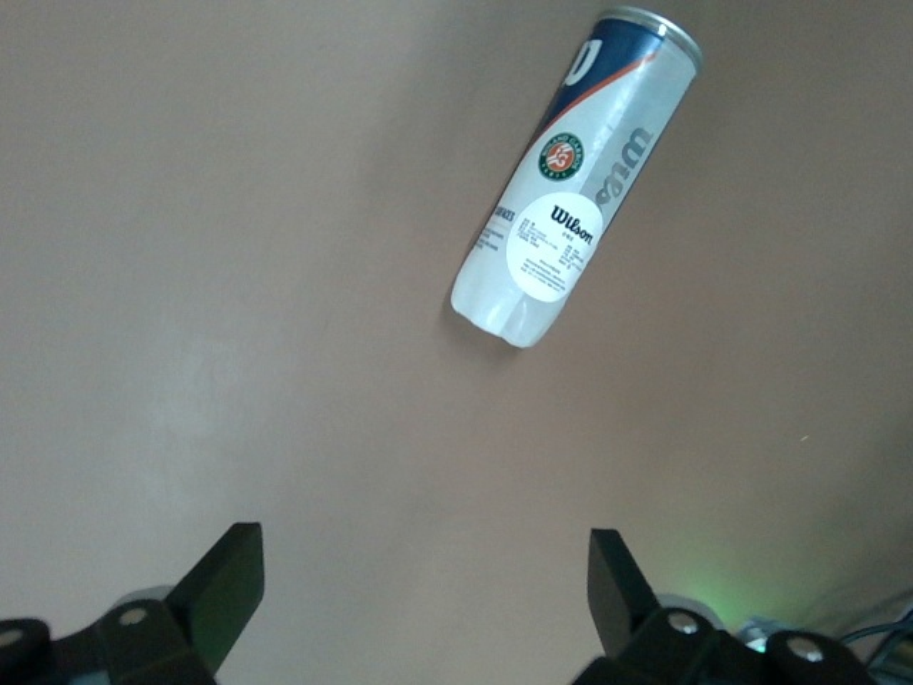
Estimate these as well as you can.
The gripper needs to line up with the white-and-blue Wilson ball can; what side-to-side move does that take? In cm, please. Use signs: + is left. -7.8
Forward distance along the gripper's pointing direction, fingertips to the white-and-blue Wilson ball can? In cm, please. 18.8
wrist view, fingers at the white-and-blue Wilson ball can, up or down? up
